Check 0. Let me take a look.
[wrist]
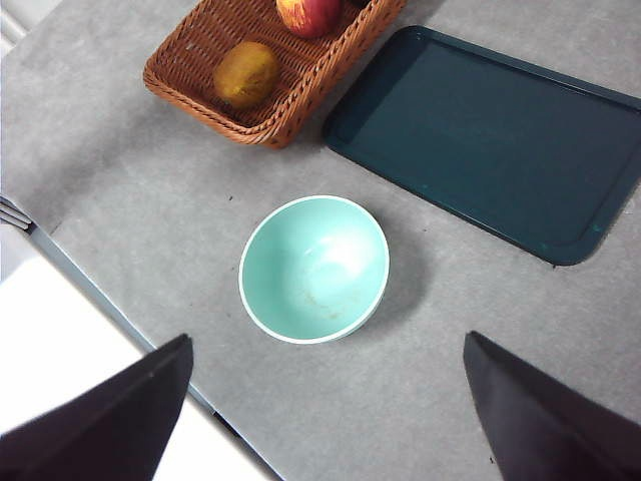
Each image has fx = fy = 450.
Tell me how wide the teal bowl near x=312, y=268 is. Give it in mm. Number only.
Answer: 122
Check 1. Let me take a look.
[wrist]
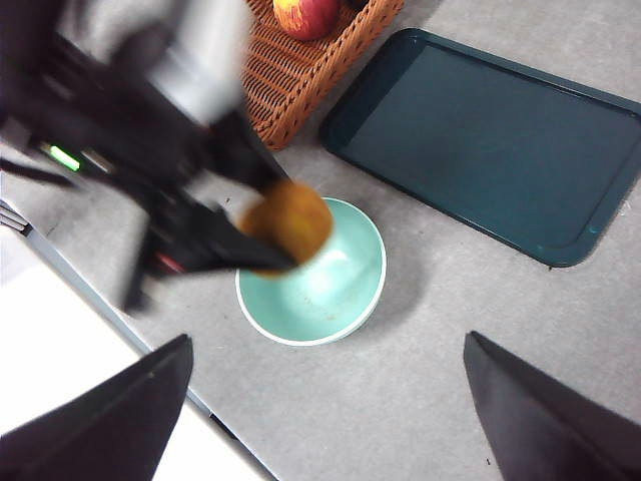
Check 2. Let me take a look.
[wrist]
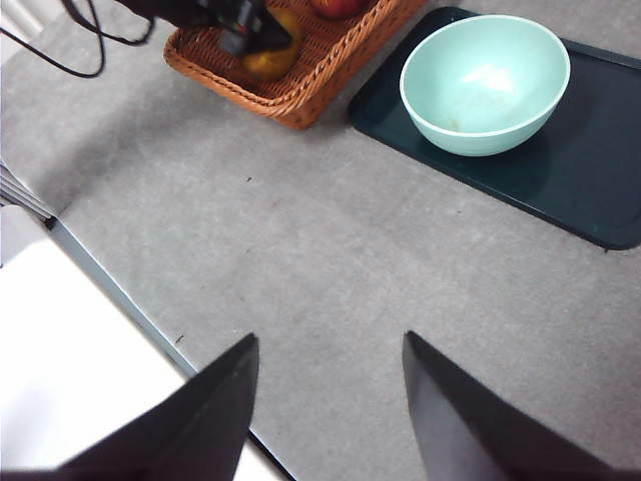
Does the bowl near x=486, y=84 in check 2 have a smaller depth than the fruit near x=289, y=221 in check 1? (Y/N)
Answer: N
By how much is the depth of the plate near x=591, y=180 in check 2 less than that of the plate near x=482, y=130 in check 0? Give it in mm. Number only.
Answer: 72
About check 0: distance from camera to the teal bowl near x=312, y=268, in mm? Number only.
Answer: 403
